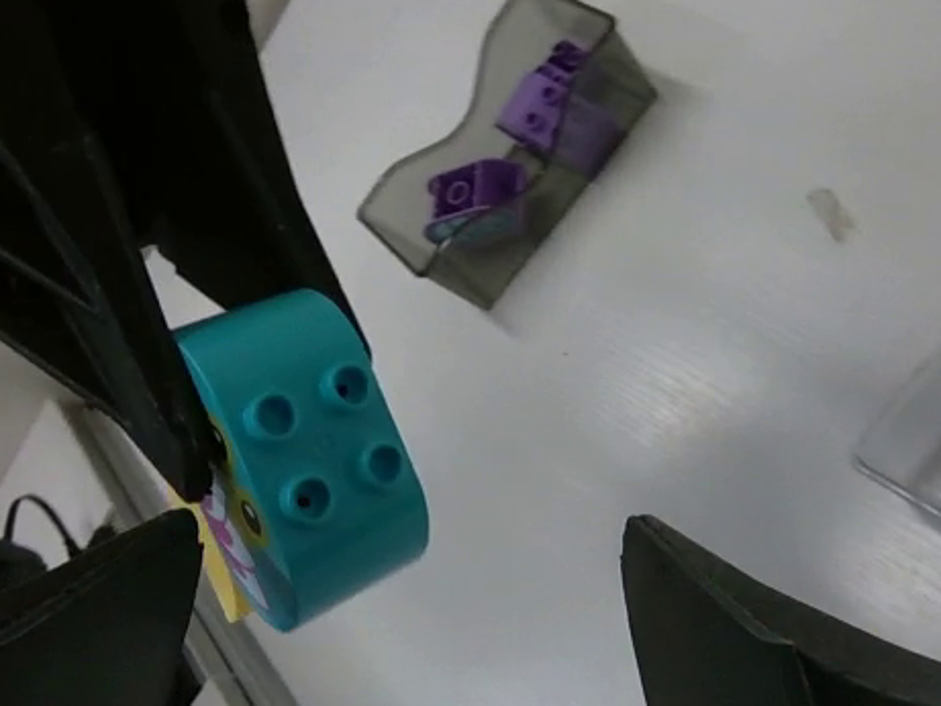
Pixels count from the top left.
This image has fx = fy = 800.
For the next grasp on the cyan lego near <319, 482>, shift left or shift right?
left
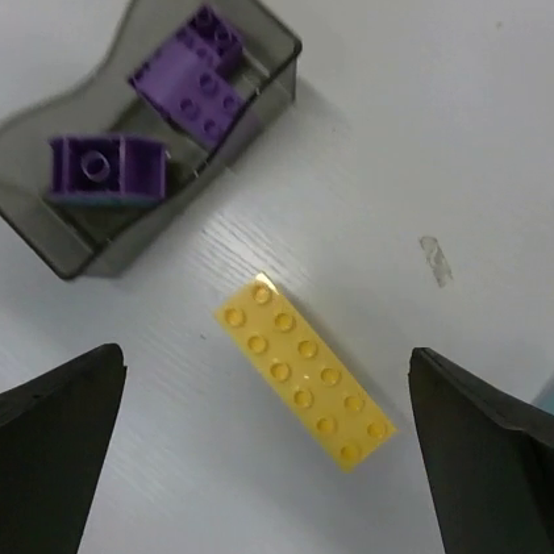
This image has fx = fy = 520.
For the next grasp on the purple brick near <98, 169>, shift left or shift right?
left
